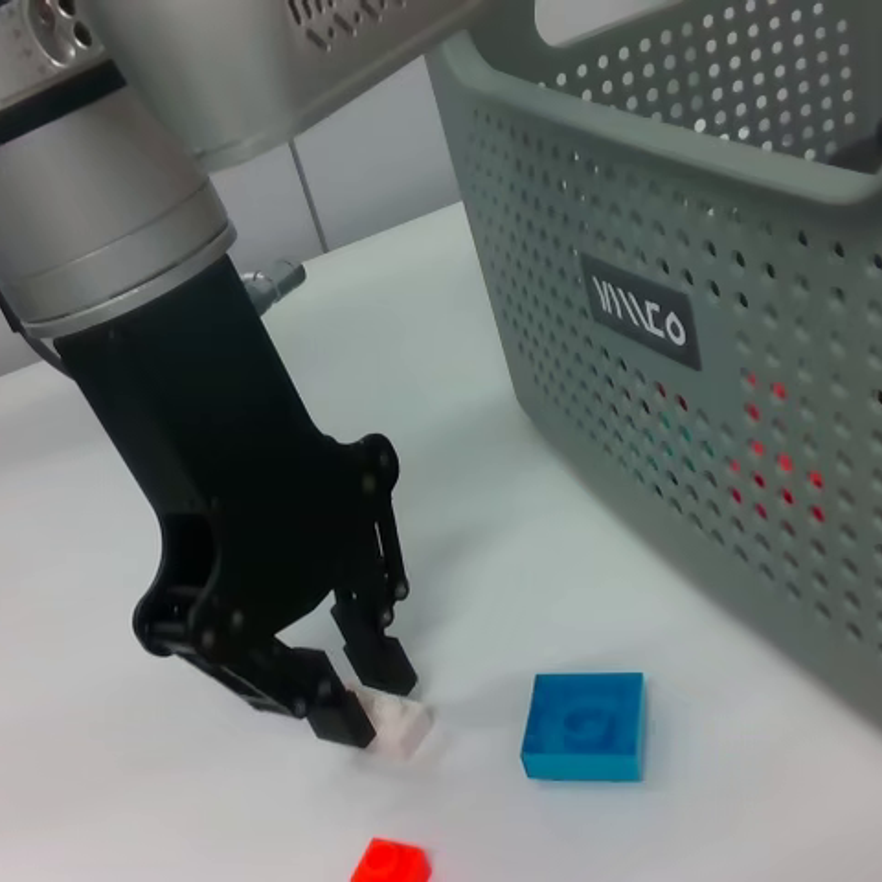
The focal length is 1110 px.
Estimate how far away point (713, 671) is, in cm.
32.6
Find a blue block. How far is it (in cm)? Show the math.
Location: (587, 717)
Edge pixels: (528, 726), (644, 726)
Apparent size = 644 - 528 = 116 px
Physical size ≈ 3.2 cm
Depth = focal length * physical size / apparent size = 1110 * 3.2 / 116 = 30.6 cm
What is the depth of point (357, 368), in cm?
54.5
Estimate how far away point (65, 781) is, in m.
0.358
